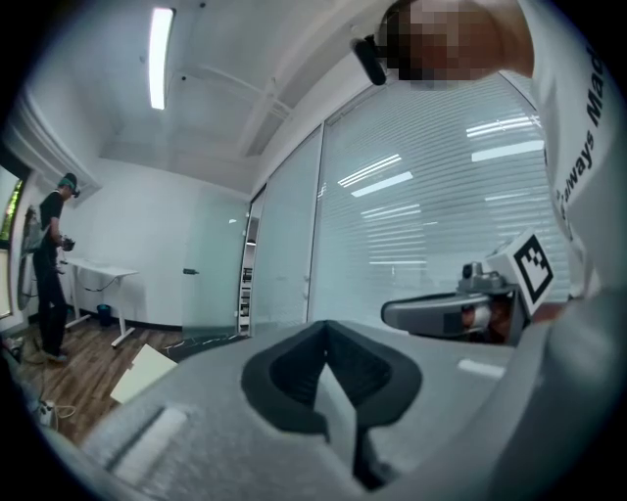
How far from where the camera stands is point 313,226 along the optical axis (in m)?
0.806

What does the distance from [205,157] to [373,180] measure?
9.077 feet

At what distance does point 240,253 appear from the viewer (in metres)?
2.154

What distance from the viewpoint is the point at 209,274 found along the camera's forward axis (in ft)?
5.907

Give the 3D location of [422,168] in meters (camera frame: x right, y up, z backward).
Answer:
(0.365, 0.285, -0.417)

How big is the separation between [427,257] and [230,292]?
239.2cm

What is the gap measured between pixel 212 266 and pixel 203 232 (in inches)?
19.84

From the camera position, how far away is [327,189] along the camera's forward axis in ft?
2.548

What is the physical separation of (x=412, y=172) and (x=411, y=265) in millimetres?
332

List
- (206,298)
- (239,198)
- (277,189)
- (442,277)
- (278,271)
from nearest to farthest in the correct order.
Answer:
(442,277), (278,271), (277,189), (206,298), (239,198)

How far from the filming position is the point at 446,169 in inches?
14.00

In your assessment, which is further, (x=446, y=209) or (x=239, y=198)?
(x=239, y=198)

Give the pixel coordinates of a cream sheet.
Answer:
(141,373)

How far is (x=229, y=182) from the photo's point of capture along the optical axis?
2140 millimetres

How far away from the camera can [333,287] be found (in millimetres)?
643

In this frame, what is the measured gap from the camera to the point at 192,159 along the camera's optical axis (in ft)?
5.639

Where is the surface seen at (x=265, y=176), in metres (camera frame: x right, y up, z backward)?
(-0.723, 0.997, -1.824)

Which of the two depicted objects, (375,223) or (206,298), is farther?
(206,298)
